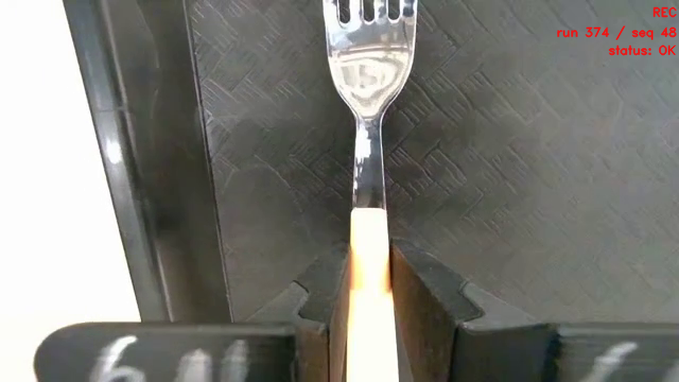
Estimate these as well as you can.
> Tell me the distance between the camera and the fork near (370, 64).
Approx. 89mm
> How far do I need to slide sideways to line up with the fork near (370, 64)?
Left: 3mm
